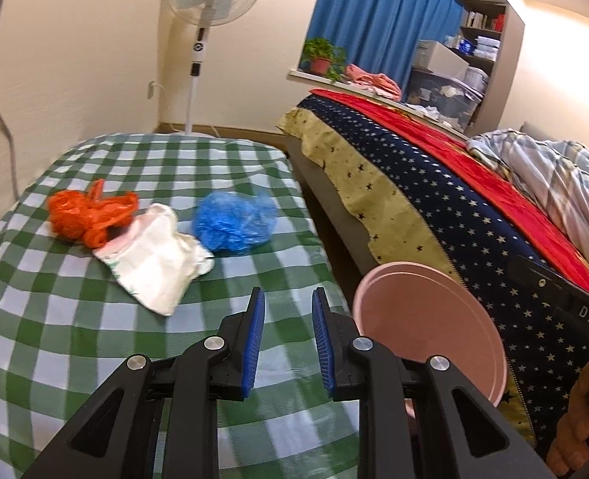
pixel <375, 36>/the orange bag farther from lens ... pixel <375, 36>
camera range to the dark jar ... dark jar not visible
